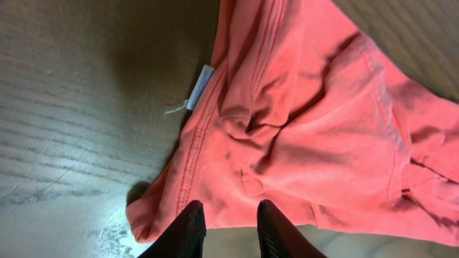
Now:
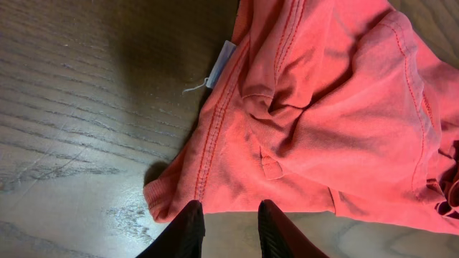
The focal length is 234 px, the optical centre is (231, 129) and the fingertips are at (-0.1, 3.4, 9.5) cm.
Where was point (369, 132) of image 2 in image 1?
[343, 148]
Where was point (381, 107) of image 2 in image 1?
[354, 124]
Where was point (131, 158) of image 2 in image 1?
[114, 179]
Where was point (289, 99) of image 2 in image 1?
[266, 118]
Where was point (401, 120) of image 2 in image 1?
[372, 136]
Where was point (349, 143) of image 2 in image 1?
[325, 159]
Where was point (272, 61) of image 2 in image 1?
[248, 83]
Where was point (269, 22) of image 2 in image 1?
[244, 48]
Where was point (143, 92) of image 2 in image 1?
[125, 115]
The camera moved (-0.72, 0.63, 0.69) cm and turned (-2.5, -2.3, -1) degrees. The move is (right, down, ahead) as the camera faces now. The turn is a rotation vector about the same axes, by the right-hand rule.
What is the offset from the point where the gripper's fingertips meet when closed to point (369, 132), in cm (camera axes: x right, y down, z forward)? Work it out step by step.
In image 1: (343, 148)
Lens distortion: small
Corrected for the turn = (343, 148) rotated by (2.5, 2.3, 1) degrees = (354, 140)
Disparity in x = 354 - 369 = -15 px
Pixels from centre = 354 - 231 = 123 px
Depth = (focal length · move right - pixels from centre · move ahead) / disparity = (234 · (-0.72) - 123 · 0.69) / (-15) = (-168.48 - 84.87) / (-15) = -253.35 / (-15) = 16.9 cm
Right of the camera = (x - centre x) · depth / focal length = (369 - 231) · 16.9 / 234 = 10.0 cm
Down from the camera = (y - centre y) · depth / focal length = (132 - 129) · 16.9 / 234 = 0.2 cm
From the fingertips = (right, down, depth) - fingertips = (10.0, 0.2, 16.9) - (-0.1, 3.4, 9.5) = (10.1, -3.2, 7.4) cm
Between the fingers? no
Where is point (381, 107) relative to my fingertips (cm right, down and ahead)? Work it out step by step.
In image 1: (354, 124)
Lens distortion: small, but there's too little parallax to triangulate reliably
Estimated depth ≈ 16.9 cm
Right of the camera ≈ 11.0 cm
Down from the camera ≈ -1.6 cm
From the fingertips = (right, down, depth) - fingertips = (11.0, -1.6, 16.9) - (-0.1, 3.4, 9.5) = (11.1, -5.0, 7.4) cm
Between the fingers? no
